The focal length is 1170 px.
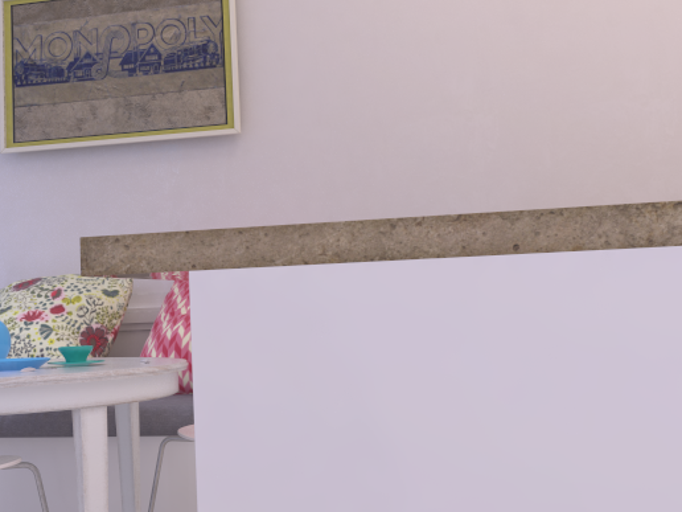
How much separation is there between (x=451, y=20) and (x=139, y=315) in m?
1.57

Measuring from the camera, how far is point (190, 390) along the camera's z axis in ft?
12.6

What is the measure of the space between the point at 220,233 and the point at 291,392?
19 centimetres

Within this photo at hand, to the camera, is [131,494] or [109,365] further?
[131,494]

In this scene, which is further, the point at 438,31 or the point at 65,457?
the point at 438,31

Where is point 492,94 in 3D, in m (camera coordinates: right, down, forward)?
(0.53, -0.57, 4.16)

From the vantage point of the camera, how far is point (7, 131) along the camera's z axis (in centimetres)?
444

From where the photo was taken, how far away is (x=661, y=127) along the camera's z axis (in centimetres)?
405

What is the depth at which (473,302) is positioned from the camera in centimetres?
125

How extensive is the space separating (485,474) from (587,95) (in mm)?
3034

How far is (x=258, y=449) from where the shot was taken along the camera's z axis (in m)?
1.29

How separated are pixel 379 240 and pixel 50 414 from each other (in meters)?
2.55

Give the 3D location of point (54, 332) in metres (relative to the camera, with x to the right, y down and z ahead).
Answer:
(-0.98, 0.27, 3.97)

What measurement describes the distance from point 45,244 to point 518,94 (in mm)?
1860

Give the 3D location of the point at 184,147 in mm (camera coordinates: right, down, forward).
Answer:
(-588, -406, 4364)

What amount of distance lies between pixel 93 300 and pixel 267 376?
292 centimetres

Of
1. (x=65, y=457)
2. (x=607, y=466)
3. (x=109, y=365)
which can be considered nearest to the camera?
(x=607, y=466)

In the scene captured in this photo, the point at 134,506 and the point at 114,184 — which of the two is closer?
the point at 134,506

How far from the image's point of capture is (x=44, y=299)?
13.4ft

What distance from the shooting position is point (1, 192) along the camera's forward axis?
14.8ft

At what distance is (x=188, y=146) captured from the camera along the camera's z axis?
4.36 metres

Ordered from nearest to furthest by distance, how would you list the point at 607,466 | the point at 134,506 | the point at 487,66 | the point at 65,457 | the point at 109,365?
the point at 607,466 → the point at 109,365 → the point at 134,506 → the point at 65,457 → the point at 487,66

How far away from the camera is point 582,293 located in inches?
48.4
